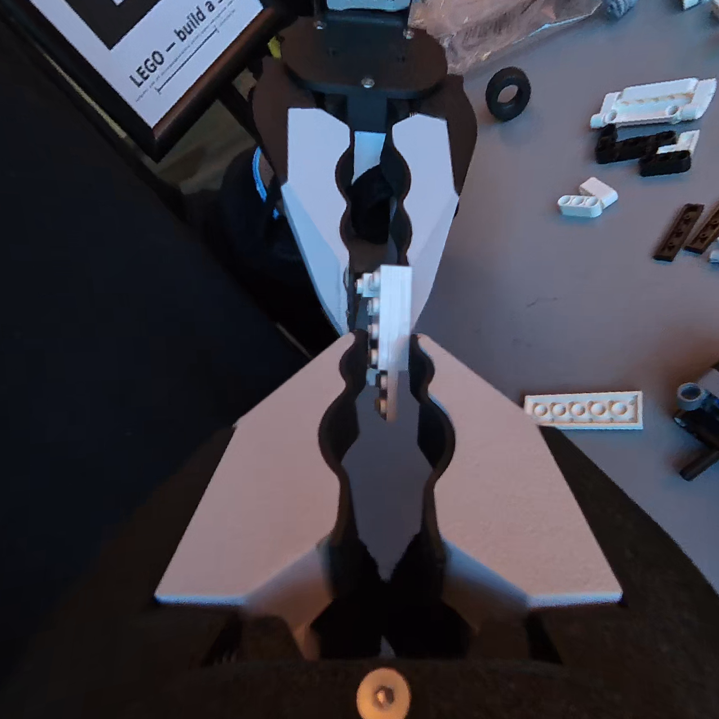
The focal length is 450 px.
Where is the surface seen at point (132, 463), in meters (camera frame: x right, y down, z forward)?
(-0.117, 0.056, 0.242)

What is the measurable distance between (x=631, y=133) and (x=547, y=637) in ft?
0.963

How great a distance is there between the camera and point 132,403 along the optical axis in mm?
252

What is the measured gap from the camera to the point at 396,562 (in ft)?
0.675

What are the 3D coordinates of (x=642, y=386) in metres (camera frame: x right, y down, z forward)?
(0.120, 0.012, 0.183)

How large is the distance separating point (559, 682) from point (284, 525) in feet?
0.145

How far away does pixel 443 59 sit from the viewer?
0.211m

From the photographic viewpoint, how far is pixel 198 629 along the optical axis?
0.060 m

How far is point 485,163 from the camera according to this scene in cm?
32.2

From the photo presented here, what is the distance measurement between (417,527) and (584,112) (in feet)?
0.906

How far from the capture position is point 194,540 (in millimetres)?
72

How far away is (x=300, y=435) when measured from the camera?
0.093m

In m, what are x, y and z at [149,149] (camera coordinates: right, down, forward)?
(-0.224, -0.223, 0.526)

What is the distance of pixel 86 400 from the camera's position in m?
0.235

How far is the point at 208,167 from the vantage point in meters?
2.007
